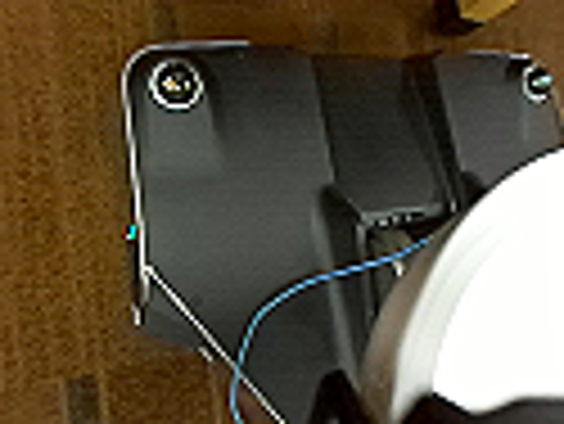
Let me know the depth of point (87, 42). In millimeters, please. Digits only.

695

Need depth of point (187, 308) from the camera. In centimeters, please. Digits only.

41.5

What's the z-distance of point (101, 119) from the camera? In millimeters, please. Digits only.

693

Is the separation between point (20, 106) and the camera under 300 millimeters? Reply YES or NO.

NO

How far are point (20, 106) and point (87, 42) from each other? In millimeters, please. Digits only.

151

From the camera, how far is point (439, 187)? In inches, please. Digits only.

21.6

